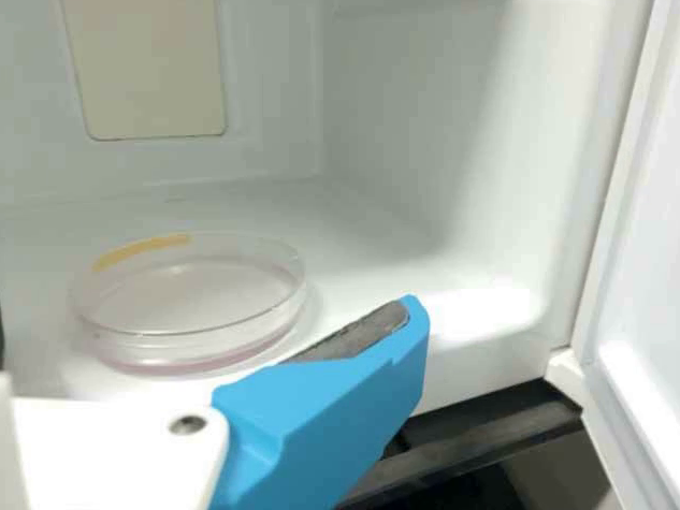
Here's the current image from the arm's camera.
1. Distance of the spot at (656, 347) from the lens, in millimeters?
166 mm
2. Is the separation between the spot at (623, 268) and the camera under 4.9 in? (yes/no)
no
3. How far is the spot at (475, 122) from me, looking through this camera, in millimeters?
240 mm
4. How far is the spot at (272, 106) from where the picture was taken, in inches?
14.5 in
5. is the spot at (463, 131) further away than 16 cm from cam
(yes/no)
yes
